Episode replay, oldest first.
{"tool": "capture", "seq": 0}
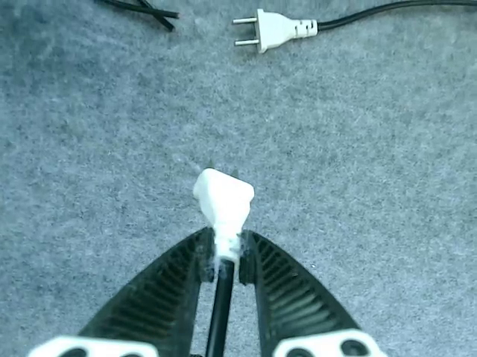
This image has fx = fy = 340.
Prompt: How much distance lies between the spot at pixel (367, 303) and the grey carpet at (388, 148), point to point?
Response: 4.6 inches.

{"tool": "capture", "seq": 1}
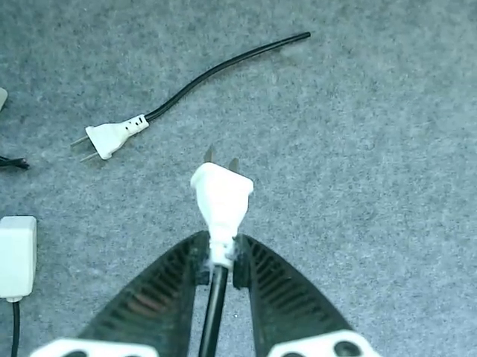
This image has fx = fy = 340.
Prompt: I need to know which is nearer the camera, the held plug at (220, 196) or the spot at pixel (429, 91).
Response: The held plug at (220, 196).

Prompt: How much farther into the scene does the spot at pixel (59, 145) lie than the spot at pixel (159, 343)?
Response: 6.0 inches.

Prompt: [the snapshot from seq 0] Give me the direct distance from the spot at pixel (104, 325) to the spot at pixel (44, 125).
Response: 6.7 inches.

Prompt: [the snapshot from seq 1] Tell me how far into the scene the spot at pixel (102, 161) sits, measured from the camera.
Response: 9.2 inches.

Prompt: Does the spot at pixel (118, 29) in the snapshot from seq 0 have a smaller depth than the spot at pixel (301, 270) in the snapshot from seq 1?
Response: Yes.

